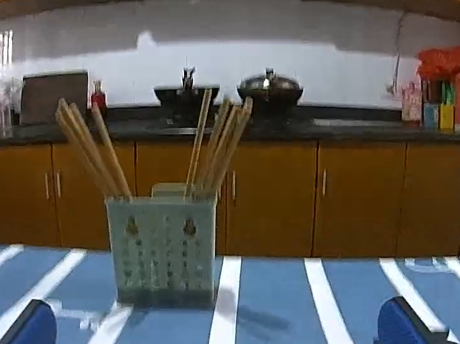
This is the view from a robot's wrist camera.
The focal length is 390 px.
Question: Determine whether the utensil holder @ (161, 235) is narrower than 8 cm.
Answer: no

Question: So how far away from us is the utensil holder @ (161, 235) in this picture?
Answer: about 46.2 cm

